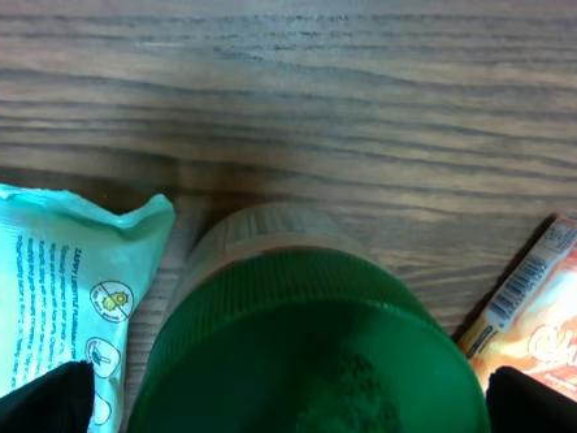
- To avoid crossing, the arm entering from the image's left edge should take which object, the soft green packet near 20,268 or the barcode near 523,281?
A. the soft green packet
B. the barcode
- A
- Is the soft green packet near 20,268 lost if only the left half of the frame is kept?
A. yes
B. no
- B
